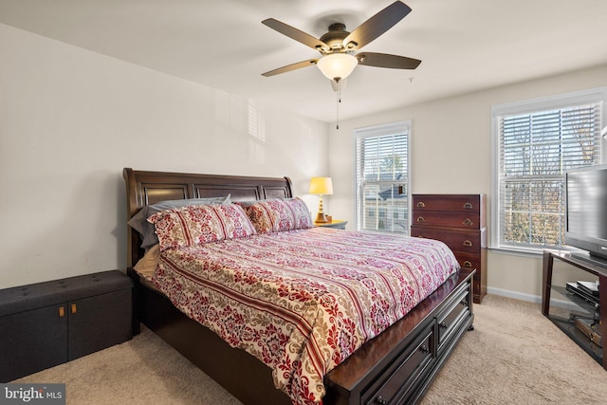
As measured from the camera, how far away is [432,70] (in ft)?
9.68

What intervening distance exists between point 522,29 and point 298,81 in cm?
202

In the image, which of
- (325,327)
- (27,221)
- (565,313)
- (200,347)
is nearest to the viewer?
(325,327)

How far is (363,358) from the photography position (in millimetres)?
1263

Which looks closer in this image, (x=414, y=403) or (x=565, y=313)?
(x=414, y=403)

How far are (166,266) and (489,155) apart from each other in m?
3.72

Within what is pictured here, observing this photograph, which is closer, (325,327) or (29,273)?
(325,327)

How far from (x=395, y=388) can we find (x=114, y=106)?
3.18 metres

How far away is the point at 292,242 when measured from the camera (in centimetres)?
254

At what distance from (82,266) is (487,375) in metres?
3.31

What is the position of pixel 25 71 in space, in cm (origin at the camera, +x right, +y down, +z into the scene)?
(-220, -103, 225)

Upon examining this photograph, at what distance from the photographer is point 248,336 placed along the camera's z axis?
1410 millimetres

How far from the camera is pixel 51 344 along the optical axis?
79.7 inches

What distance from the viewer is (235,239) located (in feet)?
8.57

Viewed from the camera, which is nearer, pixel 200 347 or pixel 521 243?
pixel 200 347

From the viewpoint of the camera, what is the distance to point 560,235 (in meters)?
3.12

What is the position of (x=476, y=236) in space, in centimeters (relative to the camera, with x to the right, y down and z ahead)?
(194, 38, 321)

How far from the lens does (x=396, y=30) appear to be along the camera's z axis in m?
2.21

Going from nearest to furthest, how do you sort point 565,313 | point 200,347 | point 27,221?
point 200,347, point 27,221, point 565,313

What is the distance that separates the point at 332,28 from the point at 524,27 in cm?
147

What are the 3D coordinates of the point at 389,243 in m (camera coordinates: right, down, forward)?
(0.74, 0.35, 2.46)

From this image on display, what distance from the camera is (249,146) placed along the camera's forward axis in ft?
12.8

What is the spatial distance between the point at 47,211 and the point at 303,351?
8.18 ft
